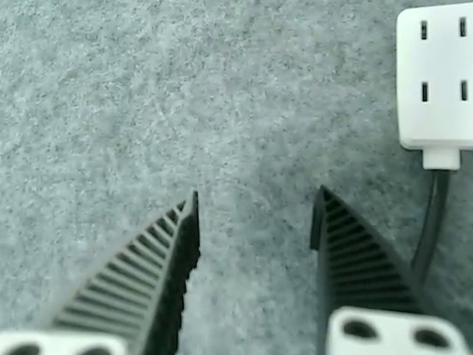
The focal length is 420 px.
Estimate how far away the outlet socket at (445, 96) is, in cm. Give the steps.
Physical size ≈ 5.5 cm
Endpoints: (444, 6), (446, 168)
Size in pixels = √((446 - 444)² + (168 - 6)²) = 162 px
Depth = focal length · physical size / size in pixels = 420 · 5.5 / 162 = 14.3 cm
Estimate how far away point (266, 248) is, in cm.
16.0
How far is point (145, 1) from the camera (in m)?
0.21
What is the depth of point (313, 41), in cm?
18.2
